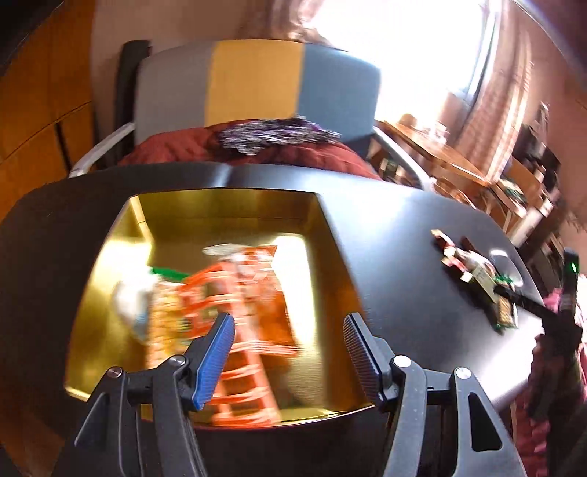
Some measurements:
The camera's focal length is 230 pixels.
Query: Need to know the nearer one: the point at column 404, row 350 or the point at column 265, row 233.
[A] the point at column 404, row 350 [B] the point at column 265, row 233
Result: [A] the point at column 404, row 350
Query: I'd like the distance from the camera to the gold container @ column 235, row 212.
[A] 46 centimetres [B] 67 centimetres [C] 31 centimetres
Result: [C] 31 centimetres
Query: Can you tell how far the point at column 459, row 347 is from the camera?
[A] 23 centimetres [B] 59 centimetres [C] 37 centimetres [D] 15 centimetres
Result: [A] 23 centimetres
Query: Checking: how far is the point at column 166, row 170 from my camera right now?
[A] 42 centimetres [B] 80 centimetres [C] 22 centimetres [D] 11 centimetres
Result: [A] 42 centimetres
Query: How much distance separates the camera from the point at column 393, row 408?
[A] 4 centimetres [B] 2 centimetres [C] 1 centimetre [D] 6 centimetres
Result: [D] 6 centimetres
Query: Can you tell me which is farther away, the point at column 406, row 96 or the point at column 293, row 354?
[A] the point at column 293, row 354 [B] the point at column 406, row 96
Result: [B] the point at column 406, row 96
Query: I want to know how far the point at column 404, row 350 is from the gold container @ column 235, row 212.
[A] 87 centimetres [B] 50 centimetres [C] 29 centimetres [D] 17 centimetres
Result: [C] 29 centimetres
